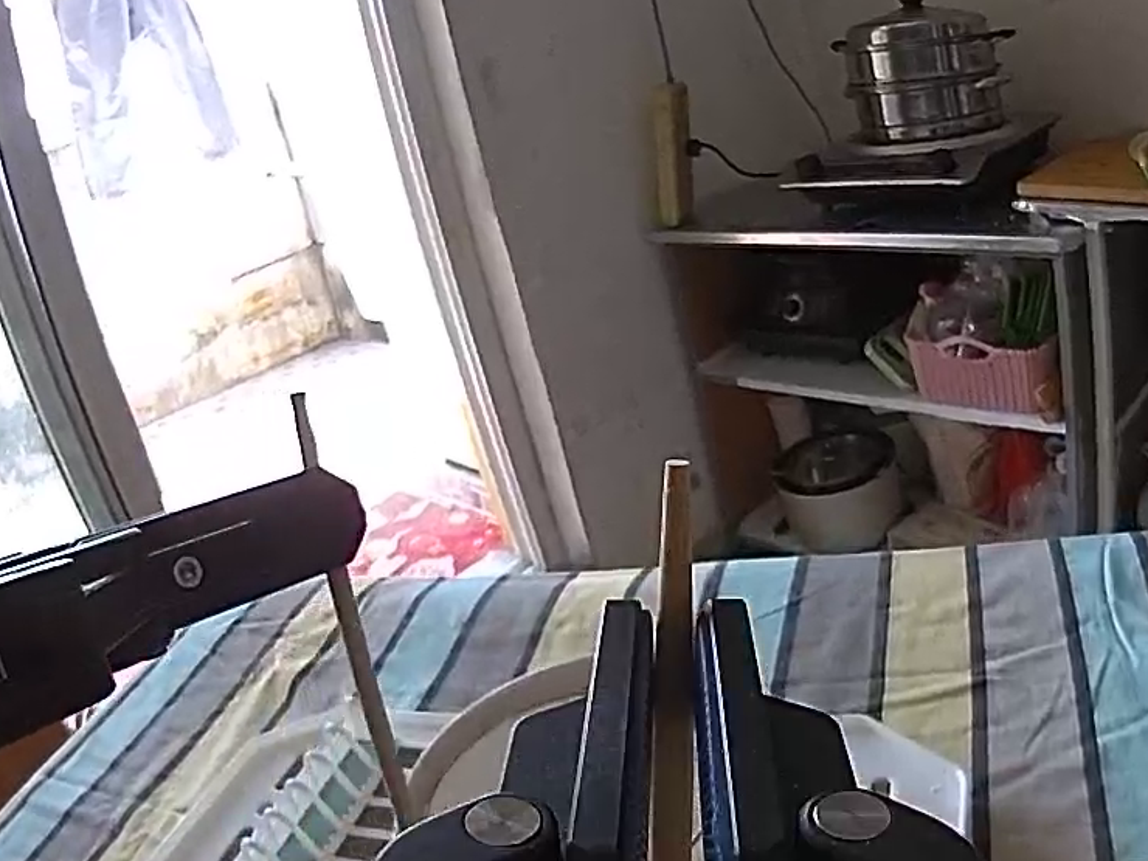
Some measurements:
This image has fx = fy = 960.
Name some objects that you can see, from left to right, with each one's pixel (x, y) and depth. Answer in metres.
- rice cooker: [840, 491]; 1.625 m
- pink plastic basket: [971, 374]; 1.289 m

